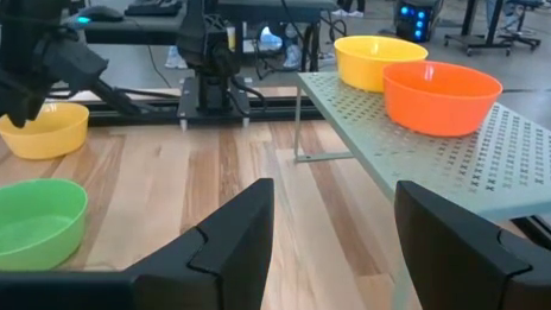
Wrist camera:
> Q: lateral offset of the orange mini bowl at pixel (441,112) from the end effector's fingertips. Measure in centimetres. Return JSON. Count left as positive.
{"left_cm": -12.0}
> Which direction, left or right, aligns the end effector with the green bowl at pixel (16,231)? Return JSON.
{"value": "left"}
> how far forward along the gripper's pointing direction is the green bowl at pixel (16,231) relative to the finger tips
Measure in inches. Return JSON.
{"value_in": 9.9}
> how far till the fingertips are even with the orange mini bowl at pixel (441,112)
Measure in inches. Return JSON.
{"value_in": 9.5}
